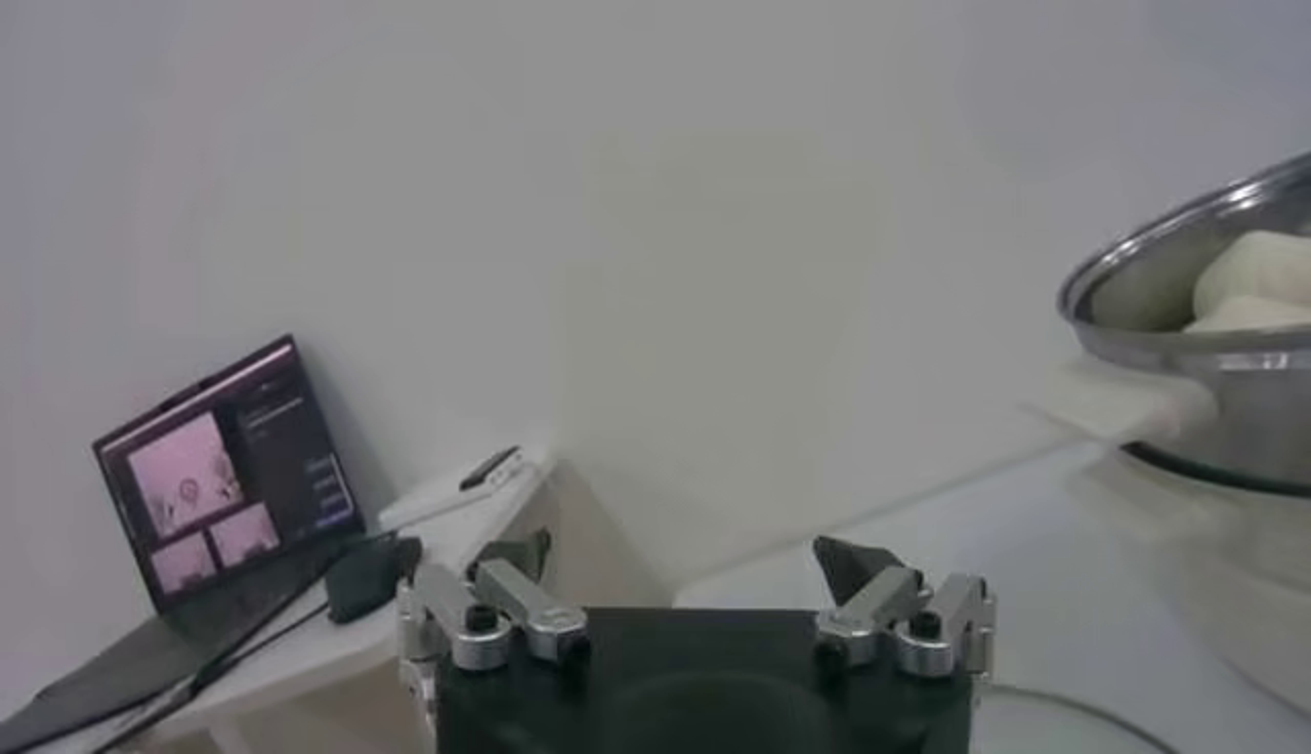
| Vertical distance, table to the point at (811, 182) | 33.6 centimetres |
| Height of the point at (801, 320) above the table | 21.8 centimetres |
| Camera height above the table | 36.3 centimetres |
